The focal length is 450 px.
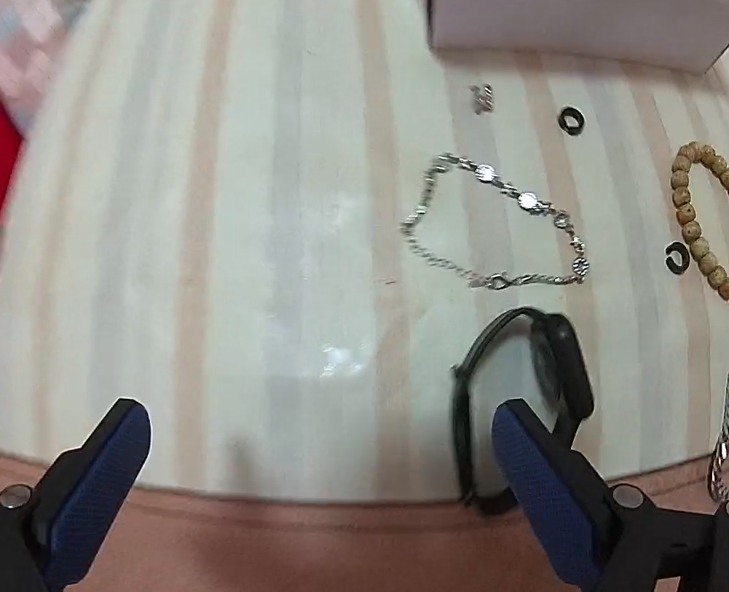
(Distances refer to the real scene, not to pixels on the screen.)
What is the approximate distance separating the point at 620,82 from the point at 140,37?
27.9 cm

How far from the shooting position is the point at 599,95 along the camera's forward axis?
0.190 m

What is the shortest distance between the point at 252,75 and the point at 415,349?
0.507 feet

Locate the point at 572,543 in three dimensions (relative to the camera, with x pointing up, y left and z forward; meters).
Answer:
(-0.047, -0.040, 0.068)

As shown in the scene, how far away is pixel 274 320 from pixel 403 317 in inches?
2.03

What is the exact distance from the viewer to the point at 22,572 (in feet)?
0.137

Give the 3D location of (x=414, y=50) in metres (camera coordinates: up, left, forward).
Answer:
(0.122, -0.028, 0.198)

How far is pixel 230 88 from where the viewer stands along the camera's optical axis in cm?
19.9

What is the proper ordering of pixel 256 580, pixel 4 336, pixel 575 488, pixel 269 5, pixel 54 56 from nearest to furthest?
1. pixel 575 488
2. pixel 256 580
3. pixel 4 336
4. pixel 269 5
5. pixel 54 56

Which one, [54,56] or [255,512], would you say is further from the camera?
[54,56]

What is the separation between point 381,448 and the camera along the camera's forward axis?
0.167 m

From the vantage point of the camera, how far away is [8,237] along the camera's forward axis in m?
0.192

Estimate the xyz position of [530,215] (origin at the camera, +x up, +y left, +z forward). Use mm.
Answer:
(33, -72, 180)

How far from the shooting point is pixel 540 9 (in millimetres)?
166

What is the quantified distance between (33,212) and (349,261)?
0.178 m

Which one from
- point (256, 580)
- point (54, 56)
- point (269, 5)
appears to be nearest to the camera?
point (256, 580)

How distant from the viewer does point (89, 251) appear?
7.37 inches

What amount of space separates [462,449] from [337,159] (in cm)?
13.1

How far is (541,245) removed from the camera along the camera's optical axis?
0.178 metres

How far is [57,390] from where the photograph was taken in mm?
175

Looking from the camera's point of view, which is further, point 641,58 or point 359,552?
point 641,58

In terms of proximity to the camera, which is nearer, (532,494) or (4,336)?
(532,494)

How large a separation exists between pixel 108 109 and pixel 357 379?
0.196 metres
